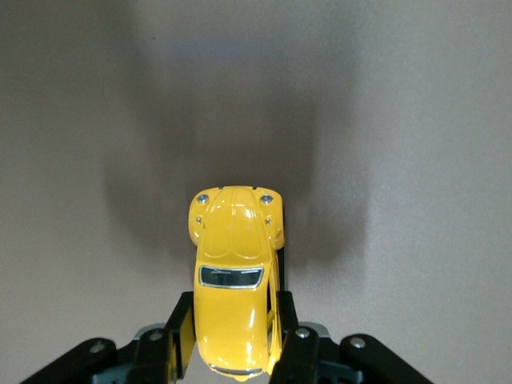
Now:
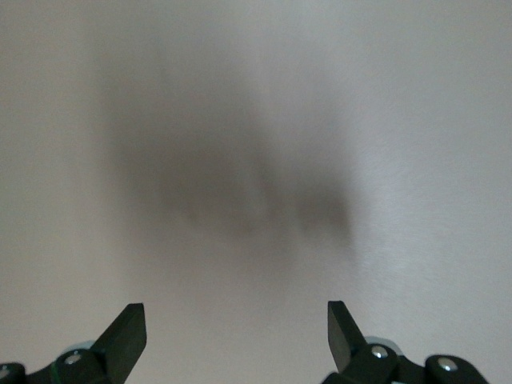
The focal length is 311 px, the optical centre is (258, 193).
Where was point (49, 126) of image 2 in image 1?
out of view
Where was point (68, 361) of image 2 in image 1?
on the gripper
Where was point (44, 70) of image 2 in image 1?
out of view
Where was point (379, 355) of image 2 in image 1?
on the gripper
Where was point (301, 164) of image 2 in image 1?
out of view
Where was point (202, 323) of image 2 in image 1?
out of view
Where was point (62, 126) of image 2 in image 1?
out of view
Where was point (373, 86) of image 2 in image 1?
[482, 366]
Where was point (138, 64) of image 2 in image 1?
[128, 213]
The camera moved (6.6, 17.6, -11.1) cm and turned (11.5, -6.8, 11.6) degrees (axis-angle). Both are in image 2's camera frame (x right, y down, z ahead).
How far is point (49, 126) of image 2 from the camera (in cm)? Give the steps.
Same point in image 1: out of view, so can't triangulate
Estimated depth ≈ 30.4 cm
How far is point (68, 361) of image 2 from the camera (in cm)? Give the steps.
Same point in image 1: it moves with the camera, so can't triangulate
Estimated depth ≈ 10.1 cm
